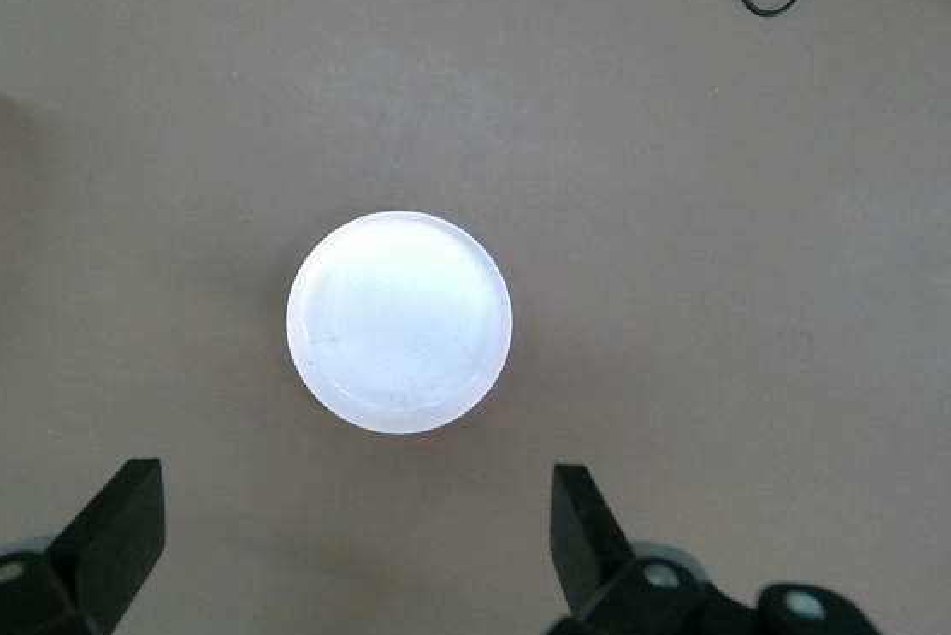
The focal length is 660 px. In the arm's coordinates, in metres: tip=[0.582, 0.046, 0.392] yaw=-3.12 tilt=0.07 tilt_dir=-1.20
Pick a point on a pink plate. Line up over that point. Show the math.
Pink plate: pixel (399, 322)
Spot straight below the gripper: (402, 288)
Offset right in the picture ≈ -0.003 m
Offset up in the picture ≈ -0.029 m
Picture right, in the arm's axes = (cos(yaw), sin(yaw)) = (cos(-3.12), sin(-3.12)) = (-1.000, -0.022)
Picture up, in the arm's axes = (-sin(yaw), cos(yaw)) = (0.022, -1.000)
Move = offset right × picture right + offset up × picture up = -0.003 × (-1.000, -0.022) + (-0.029) × (0.022, -1.000) = (0.002, 0.029) m
Target = tip + move = (0.582, 0.046) + (0.002, 0.029) = (0.584, 0.075) m
Length of the move = √(0.002² + 0.029²) = 0.029 m
Lined up before moving (within 0.02 m)? 0.029 ≥ 0.02, so no
